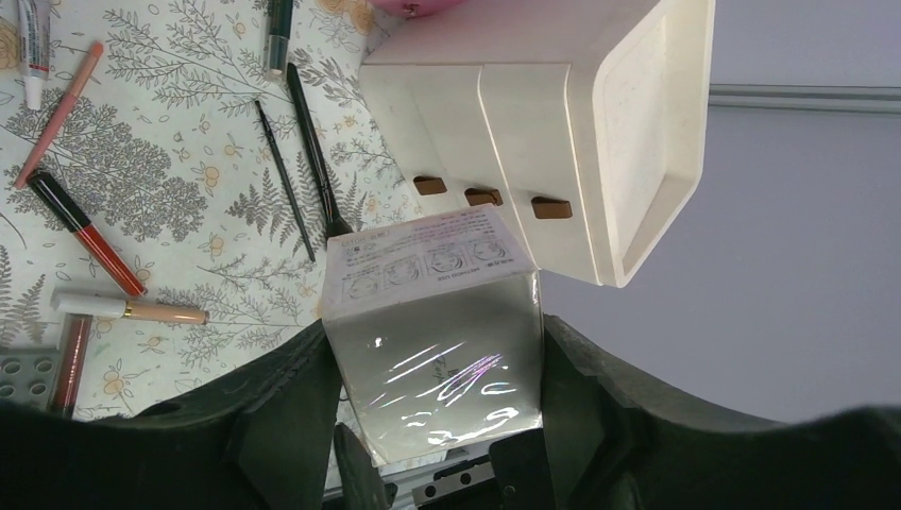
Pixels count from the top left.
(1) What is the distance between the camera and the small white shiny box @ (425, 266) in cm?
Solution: 11.9 centimeters
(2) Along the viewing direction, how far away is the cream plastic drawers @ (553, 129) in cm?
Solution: 36.6 centimeters
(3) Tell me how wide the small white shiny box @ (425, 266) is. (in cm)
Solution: 5.3 centimeters
